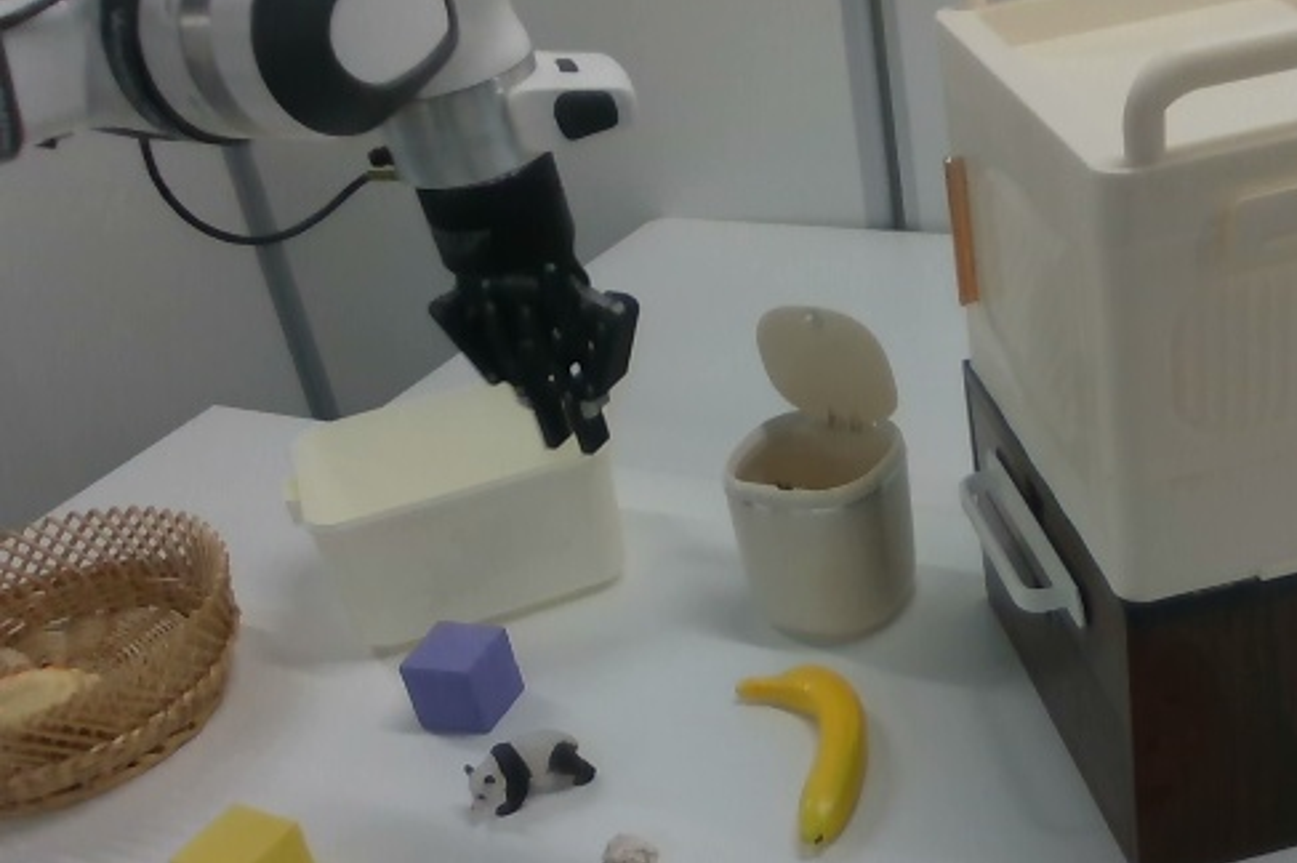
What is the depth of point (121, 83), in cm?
74.3
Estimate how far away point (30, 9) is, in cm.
71.5
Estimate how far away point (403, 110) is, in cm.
80.1
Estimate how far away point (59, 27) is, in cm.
72.6
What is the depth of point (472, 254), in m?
0.853
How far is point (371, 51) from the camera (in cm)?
71.8
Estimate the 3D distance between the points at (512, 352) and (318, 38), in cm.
24.6
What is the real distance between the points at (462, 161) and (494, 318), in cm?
10.8
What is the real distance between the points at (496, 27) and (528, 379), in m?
0.208
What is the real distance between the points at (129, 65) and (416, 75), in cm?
12.7
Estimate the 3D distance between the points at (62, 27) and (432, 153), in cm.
17.1
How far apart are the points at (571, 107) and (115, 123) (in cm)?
21.5
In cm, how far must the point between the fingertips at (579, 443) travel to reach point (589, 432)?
2.3
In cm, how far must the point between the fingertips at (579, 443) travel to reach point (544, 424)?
2.4
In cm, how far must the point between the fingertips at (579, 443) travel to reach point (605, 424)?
2.7
